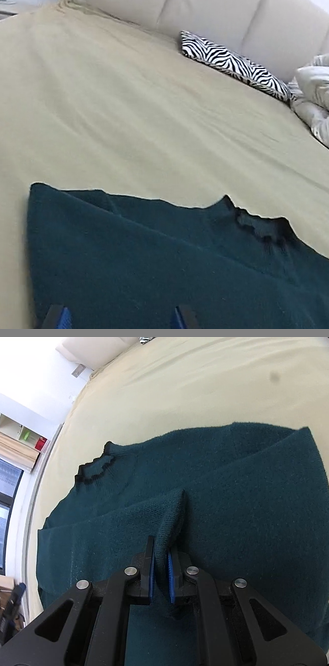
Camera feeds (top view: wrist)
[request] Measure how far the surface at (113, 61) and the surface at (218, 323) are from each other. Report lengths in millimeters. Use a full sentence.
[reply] A straight line from the surface at (113, 61) to the surface at (218, 323) would be 644 mm long.
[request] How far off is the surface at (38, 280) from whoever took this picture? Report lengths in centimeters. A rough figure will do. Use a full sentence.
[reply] The surface at (38, 280) lies at roughly 17 cm from the camera.
